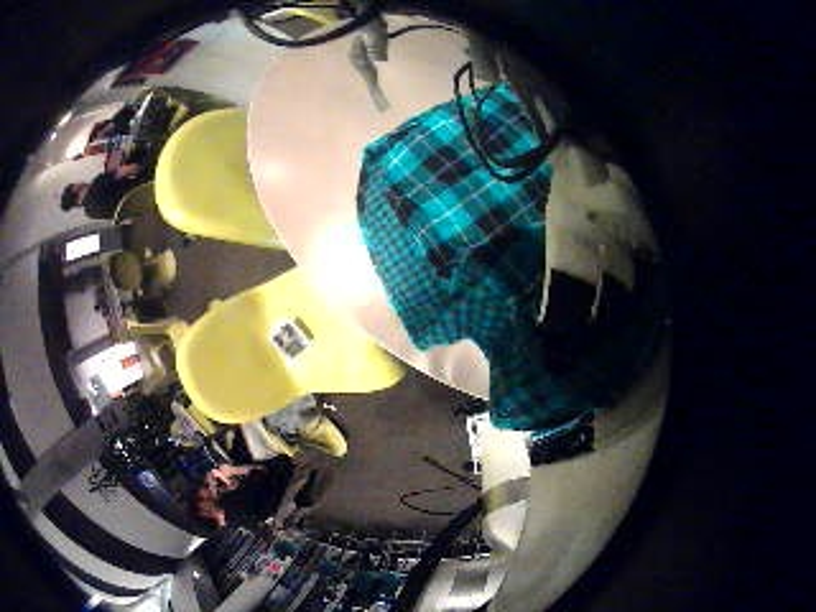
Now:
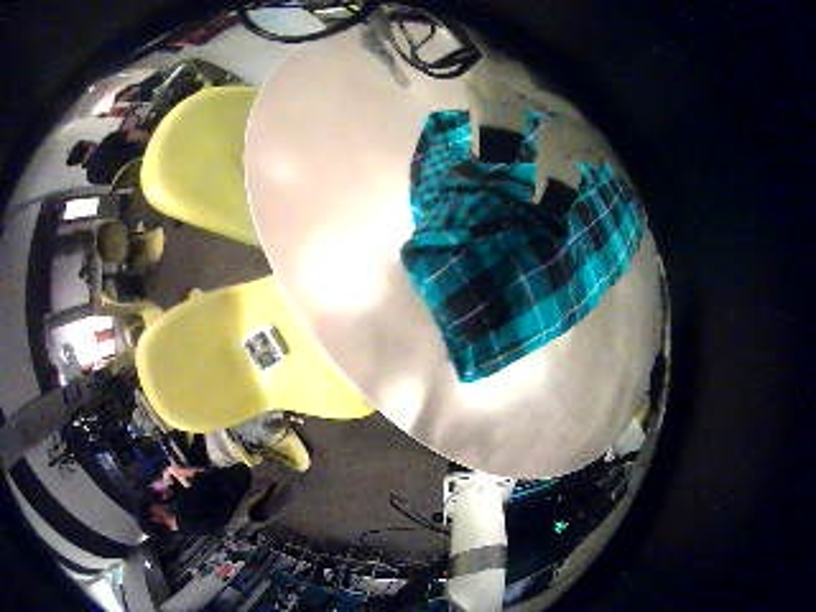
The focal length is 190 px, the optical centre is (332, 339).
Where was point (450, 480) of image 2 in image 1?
[471, 423]
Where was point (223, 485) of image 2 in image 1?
[266, 478]
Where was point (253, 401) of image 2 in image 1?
[288, 387]
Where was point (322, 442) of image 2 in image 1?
[356, 426]
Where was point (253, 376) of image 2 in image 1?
[284, 365]
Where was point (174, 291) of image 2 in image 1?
[194, 306]
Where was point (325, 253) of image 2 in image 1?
[333, 239]
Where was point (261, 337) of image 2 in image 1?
[286, 329]
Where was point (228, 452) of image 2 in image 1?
[268, 445]
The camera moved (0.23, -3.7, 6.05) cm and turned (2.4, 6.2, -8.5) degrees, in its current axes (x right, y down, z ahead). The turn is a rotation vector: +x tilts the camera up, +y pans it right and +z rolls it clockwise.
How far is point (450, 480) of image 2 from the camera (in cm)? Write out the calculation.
Match in image 1: (471, 423)
Lens distortion: too large to triangulate
Depth by eye ≈ 23.8 cm
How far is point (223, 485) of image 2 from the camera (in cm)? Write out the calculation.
Match in image 1: (266, 478)
Lens distortion: too large to triangulate
Depth by eye ≈ 79.0 cm
